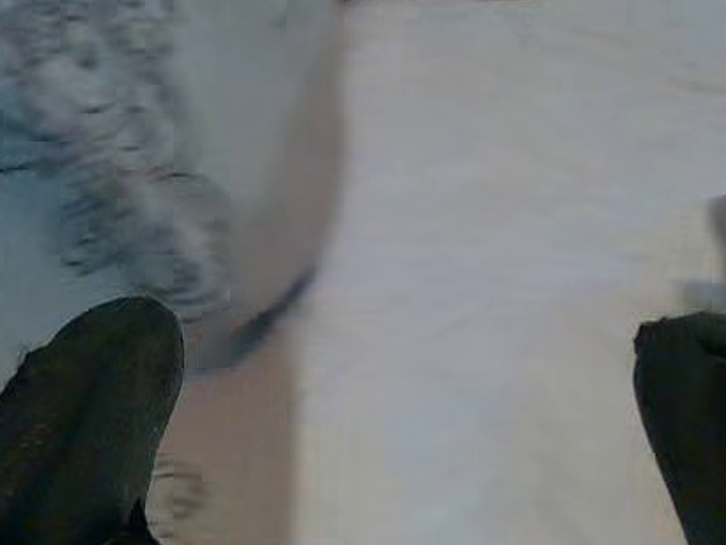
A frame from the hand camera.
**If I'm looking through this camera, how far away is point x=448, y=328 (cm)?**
44.2 cm

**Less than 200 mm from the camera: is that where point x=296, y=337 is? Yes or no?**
No

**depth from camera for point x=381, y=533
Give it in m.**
0.323 m

